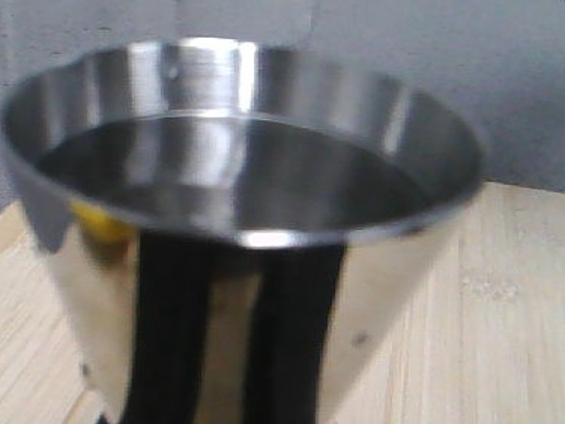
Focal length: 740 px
How much greater is the camera distance to the surface at 522,295 than to the surface at 93,75? Measure in centimeters. Roughly is fine. Leave out the unit.
Answer: 17
How much greater is the camera distance to the surface at 283,68 than to the surface at 352,272? Measure in centimeters. Roughly is fine. Leave out the unit.
Answer: 5
How much greater is the camera distance to the surface at 135,15 than to the surface at 493,101? Measure in centimeters. Roughly is fine. Leave out the unit.
Answer: 8
Can you tell how far the surface at 520,298 is from the camera? Measure in centimeters. Roughly is fine. Leave out the unit.
Answer: 28
How far from the surface at 520,298 is the surface at 135,15? Measure in centimeters. Roughly is fine. Leave out the unit.
Answer: 40
